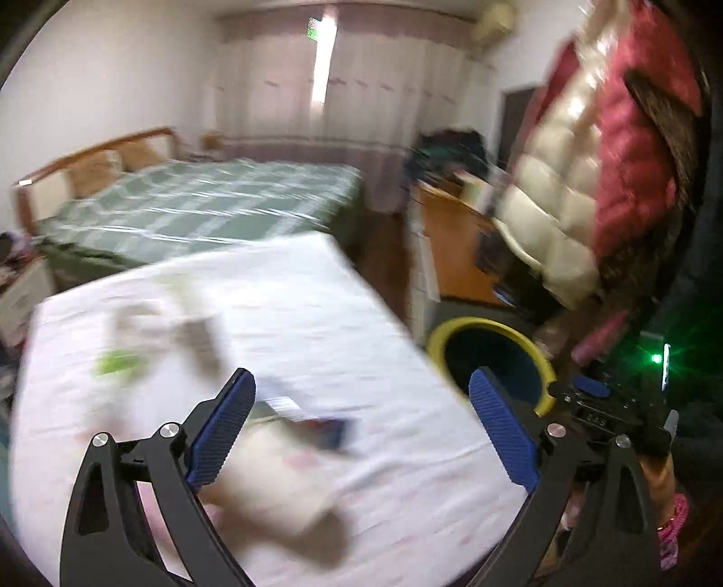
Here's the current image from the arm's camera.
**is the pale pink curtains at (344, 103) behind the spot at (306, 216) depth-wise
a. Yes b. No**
a. Yes

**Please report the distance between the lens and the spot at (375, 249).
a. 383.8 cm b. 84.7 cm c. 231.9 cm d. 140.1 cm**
c. 231.9 cm

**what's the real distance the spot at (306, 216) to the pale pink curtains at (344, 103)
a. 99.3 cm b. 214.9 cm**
b. 214.9 cm

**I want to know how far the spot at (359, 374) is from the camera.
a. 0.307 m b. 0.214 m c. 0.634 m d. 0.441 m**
a. 0.307 m

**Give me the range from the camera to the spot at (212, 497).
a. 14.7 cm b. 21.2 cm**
a. 14.7 cm

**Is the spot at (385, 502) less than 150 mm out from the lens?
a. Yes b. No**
b. No

